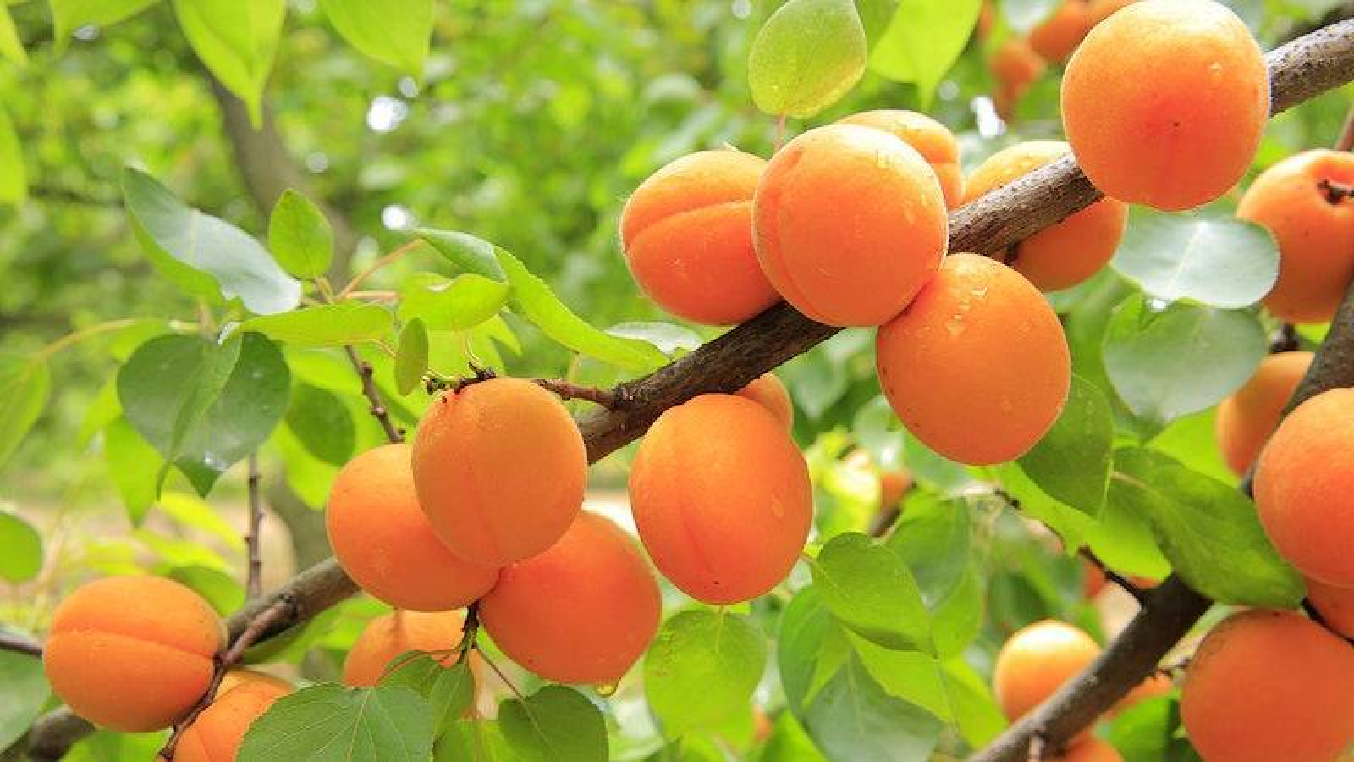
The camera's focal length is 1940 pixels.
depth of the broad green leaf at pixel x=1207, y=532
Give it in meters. 0.511
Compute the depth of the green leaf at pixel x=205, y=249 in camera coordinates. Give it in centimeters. 50.9
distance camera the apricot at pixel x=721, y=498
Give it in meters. 0.424
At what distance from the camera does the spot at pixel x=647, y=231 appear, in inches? 17.9
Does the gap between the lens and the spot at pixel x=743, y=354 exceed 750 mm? No.
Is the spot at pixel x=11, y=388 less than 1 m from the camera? Yes.
